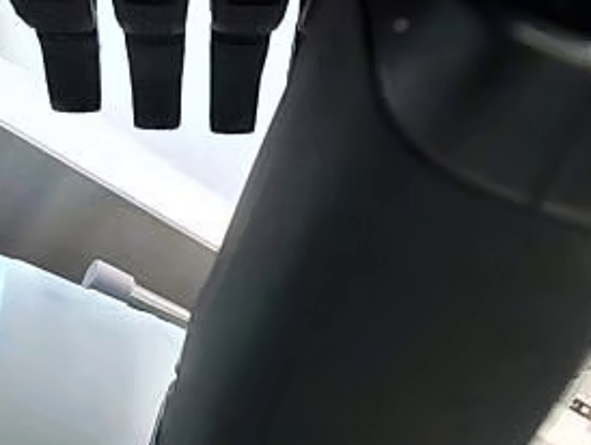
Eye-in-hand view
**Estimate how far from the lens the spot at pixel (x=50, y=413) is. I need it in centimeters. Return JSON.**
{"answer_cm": 11.5}

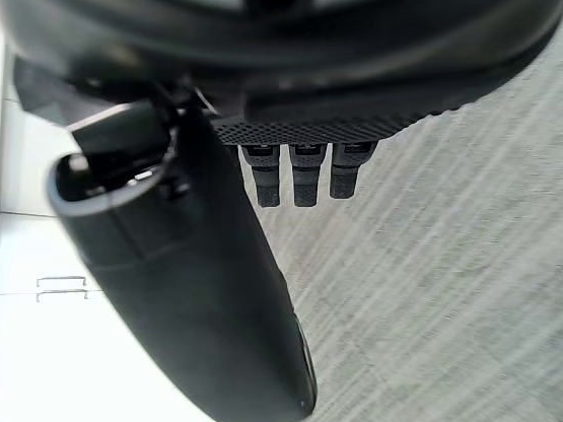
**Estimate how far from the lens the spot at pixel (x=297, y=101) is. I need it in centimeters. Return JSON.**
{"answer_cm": 6.2}

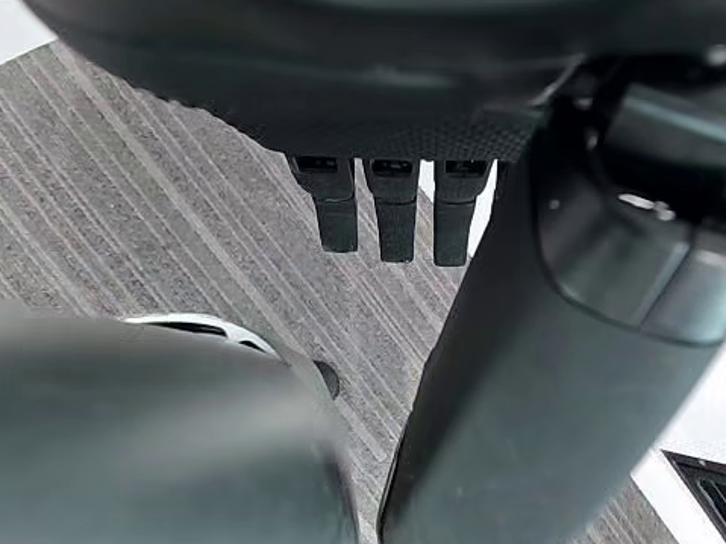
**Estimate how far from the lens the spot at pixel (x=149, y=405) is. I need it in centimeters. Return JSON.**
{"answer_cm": 9.8}

